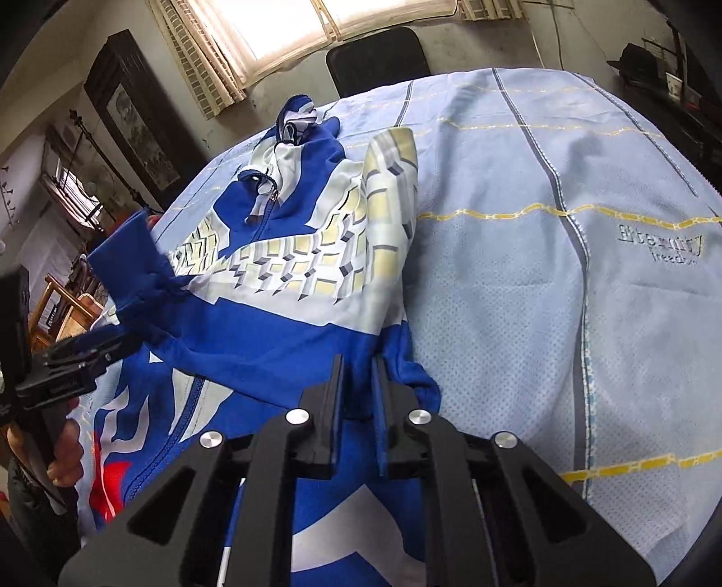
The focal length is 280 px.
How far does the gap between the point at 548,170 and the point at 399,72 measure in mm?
1128

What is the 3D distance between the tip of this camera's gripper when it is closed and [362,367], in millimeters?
8

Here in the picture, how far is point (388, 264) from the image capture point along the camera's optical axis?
13.0cm

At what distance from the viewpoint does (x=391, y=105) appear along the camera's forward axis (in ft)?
1.21

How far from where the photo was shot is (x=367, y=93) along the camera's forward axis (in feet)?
1.48

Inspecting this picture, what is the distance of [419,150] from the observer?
0.25 meters

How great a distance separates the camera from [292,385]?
140 millimetres

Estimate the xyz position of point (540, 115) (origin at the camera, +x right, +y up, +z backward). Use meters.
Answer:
(0.213, 0.211, -0.220)

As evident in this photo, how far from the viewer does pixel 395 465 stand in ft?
0.21

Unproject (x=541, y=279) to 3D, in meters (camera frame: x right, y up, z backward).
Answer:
(0.097, 0.009, -0.124)

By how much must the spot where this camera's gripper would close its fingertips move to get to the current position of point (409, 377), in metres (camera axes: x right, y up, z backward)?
(0.021, 0.002, 0.013)

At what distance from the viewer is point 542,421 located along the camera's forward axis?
89mm

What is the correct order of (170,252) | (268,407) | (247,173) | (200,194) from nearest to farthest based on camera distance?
(268,407)
(247,173)
(170,252)
(200,194)

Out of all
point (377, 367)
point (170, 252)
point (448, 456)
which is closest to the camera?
point (448, 456)

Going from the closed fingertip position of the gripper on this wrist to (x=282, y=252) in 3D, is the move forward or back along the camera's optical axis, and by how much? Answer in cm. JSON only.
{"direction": "forward", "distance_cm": 8.3}

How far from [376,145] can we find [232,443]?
165mm

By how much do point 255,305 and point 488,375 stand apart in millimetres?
150

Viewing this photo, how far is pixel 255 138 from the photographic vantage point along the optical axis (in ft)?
1.89

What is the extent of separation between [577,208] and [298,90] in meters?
1.44

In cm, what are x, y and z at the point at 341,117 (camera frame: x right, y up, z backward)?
(-2.8, 31.5, -41.8)

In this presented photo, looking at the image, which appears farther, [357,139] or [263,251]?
[357,139]

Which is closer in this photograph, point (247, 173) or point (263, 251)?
point (263, 251)

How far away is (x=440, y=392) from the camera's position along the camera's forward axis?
0.12m

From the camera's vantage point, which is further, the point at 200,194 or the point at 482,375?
the point at 200,194

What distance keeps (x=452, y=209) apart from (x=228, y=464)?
0.19 m

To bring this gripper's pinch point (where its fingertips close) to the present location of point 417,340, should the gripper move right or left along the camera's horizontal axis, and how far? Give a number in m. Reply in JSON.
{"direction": "right", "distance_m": 0.029}

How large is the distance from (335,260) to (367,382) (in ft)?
0.30
